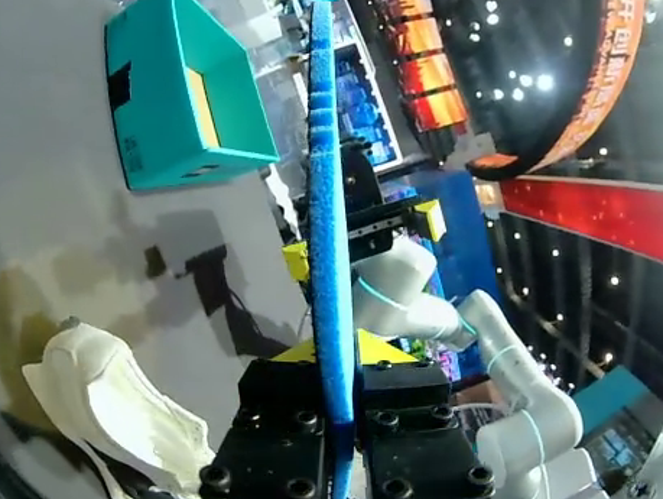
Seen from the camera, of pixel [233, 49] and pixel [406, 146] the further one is pixel [406, 146].
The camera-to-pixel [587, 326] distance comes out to 181 in.
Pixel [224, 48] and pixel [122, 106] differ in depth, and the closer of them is pixel [122, 106].
